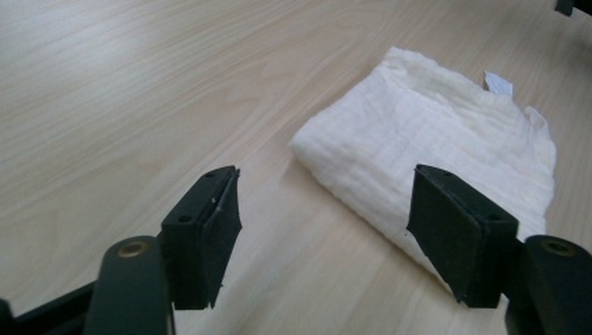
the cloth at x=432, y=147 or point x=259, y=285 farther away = cloth at x=432, y=147
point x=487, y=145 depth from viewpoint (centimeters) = 20.3
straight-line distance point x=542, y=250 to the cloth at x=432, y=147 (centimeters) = 14.2
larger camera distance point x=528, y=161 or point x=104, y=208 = point x=528, y=161
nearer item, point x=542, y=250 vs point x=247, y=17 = point x=542, y=250
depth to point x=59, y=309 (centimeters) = 6.0
